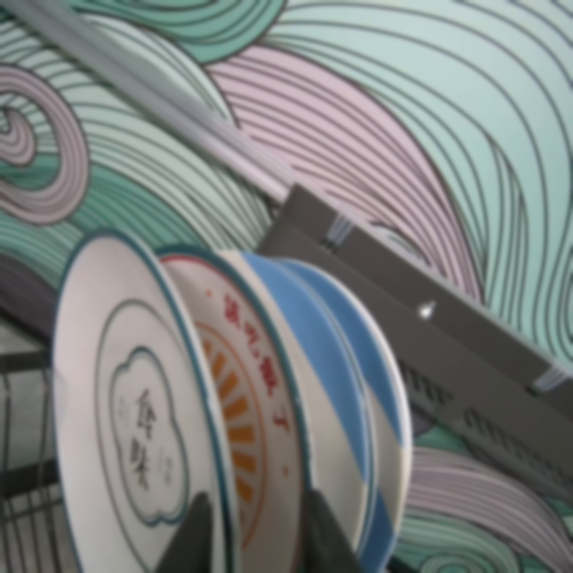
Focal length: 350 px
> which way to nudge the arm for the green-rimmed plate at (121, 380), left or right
left
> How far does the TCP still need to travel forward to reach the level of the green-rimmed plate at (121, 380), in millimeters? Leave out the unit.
90
